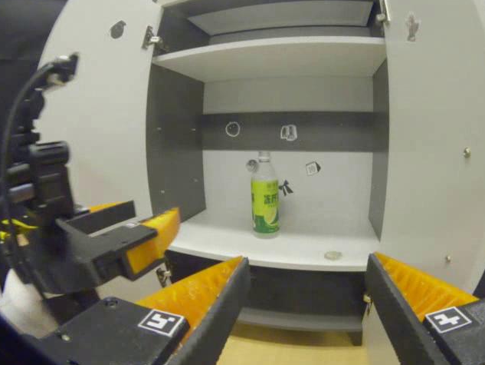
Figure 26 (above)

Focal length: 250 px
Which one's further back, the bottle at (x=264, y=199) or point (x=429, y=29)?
The bottle at (x=264, y=199).
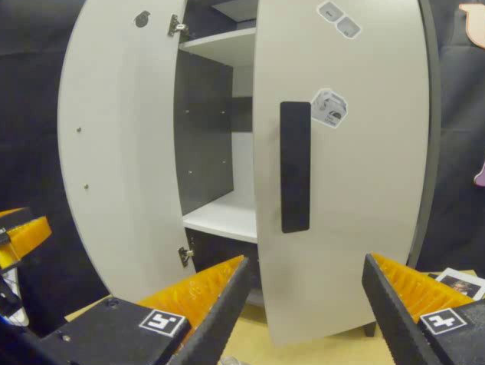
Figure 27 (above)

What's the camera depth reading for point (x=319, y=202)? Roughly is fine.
11 inches.
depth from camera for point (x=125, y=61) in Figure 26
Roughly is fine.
15 inches.
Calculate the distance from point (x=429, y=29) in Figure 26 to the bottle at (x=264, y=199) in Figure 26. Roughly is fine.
19 inches.
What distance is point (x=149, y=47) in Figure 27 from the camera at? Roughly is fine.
16 inches.
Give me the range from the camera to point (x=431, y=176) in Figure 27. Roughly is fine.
11 inches.
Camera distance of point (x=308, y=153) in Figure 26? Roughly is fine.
25 inches.
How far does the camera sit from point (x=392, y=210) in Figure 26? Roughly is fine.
12 inches.
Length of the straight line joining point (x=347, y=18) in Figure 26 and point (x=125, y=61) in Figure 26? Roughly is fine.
22 inches.
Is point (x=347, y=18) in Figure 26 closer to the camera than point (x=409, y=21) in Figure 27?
No.
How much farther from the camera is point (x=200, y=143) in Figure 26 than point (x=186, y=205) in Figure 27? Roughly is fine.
5 inches.
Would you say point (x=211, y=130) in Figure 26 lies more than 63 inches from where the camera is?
No.
